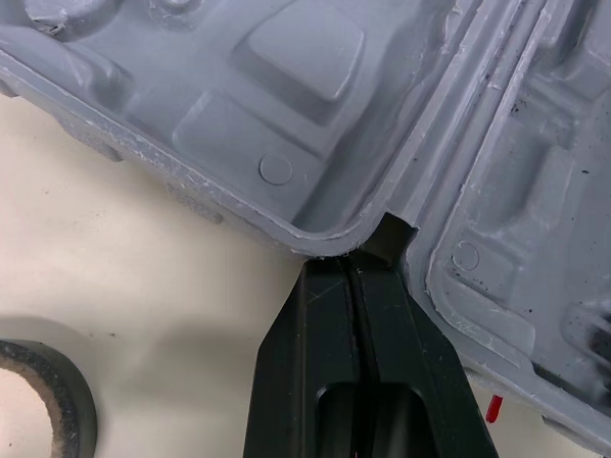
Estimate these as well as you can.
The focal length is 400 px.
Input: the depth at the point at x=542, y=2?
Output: 10.6cm.
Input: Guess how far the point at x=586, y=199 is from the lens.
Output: 11.3cm.
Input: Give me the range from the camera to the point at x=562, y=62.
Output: 11.4cm.
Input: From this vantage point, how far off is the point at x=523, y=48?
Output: 10.2cm.
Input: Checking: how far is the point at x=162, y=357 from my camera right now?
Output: 8.9cm.
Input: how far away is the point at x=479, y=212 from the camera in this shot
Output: 10.1cm.
